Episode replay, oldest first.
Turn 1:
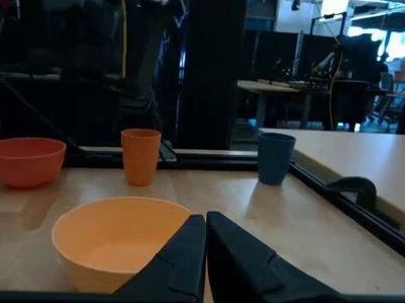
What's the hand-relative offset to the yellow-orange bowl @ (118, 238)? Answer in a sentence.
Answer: The three-part move needed to put the fingertips on the yellow-orange bowl @ (118, 238) is 82 mm left, 184 mm down and 278 mm forward.
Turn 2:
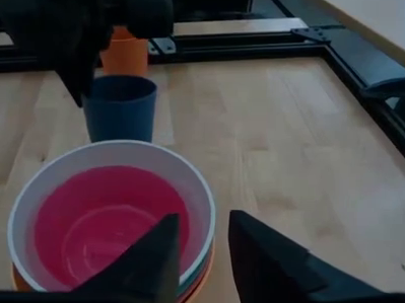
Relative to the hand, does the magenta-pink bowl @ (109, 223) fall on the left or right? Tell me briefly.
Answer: Measured against the claw, the magenta-pink bowl @ (109, 223) lies left.
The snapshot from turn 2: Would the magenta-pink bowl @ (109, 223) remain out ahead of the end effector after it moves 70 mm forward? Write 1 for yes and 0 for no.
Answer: 1
